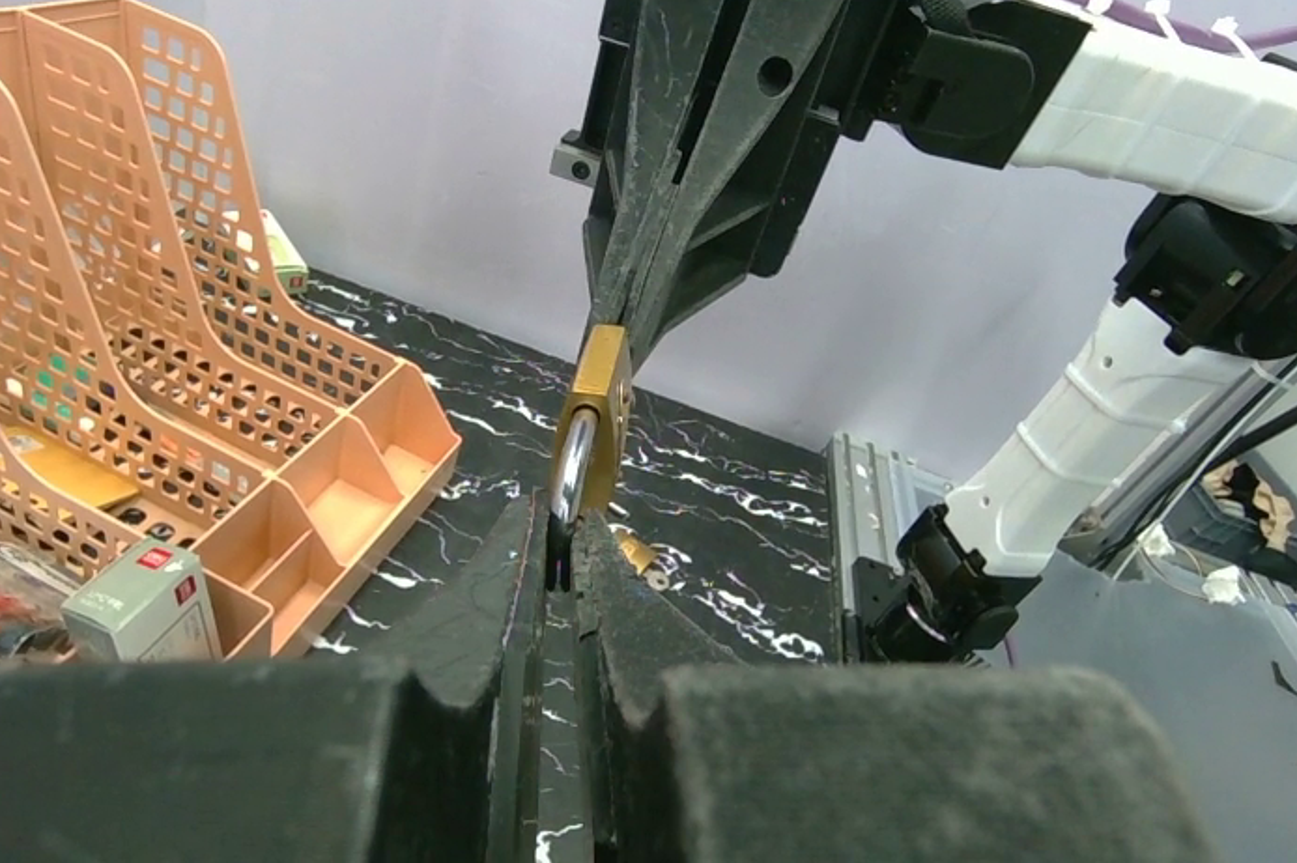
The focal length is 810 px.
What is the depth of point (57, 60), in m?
0.501
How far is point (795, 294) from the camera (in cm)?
80.4
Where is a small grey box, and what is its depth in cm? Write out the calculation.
Position in the image: (137, 617)
Edge pixels: (64, 603), (207, 598)
Size in pixels = sqrt((207 - 64)**2 + (603 - 598)**2) = 143 px
True size ~ 6.4 cm
Distance = focal length * true size / size in pixels = 810 * 6.4 / 143 = 36.3 cm
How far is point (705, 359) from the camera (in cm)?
86.5
